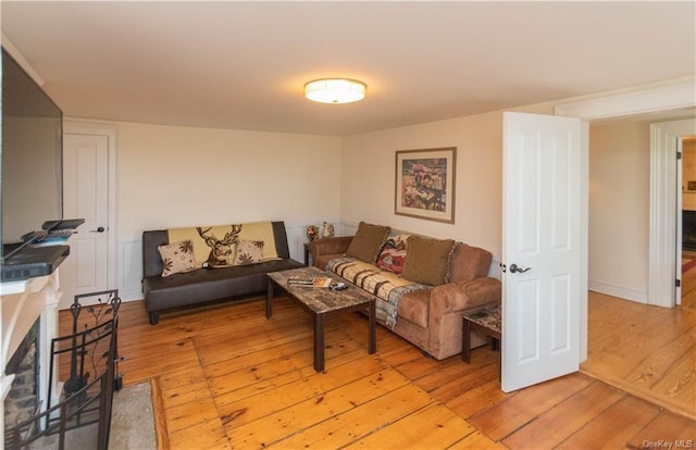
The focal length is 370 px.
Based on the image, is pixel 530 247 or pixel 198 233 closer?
pixel 530 247

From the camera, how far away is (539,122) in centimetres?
253

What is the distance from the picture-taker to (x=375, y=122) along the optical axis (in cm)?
420

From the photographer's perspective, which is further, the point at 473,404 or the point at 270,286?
the point at 270,286

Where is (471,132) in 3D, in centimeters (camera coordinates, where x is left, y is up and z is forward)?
(-121, 91, 363)

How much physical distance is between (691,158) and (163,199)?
29.9 ft

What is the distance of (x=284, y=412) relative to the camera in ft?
7.66

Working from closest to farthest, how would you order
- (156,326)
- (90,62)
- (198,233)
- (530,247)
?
(90,62), (530,247), (156,326), (198,233)

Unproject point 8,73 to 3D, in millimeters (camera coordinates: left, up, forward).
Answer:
(1175, 524, 1283)

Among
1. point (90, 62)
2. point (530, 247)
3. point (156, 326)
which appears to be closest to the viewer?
point (90, 62)

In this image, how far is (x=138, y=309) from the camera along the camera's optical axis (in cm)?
416

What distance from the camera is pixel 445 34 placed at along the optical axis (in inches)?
64.8

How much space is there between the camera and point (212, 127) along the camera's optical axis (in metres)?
4.66

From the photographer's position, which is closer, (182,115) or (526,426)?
(526,426)

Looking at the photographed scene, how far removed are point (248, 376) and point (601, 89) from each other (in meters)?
3.21

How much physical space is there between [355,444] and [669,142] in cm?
443

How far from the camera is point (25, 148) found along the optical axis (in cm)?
153

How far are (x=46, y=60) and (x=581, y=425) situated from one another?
3.70 metres

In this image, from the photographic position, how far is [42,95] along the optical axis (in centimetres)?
177

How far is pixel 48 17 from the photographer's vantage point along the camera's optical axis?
1.54 m

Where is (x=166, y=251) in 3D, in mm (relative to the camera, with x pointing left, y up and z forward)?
(2046, -301, 4195)

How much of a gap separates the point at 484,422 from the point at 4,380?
232cm

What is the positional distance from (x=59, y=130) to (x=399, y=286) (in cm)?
279
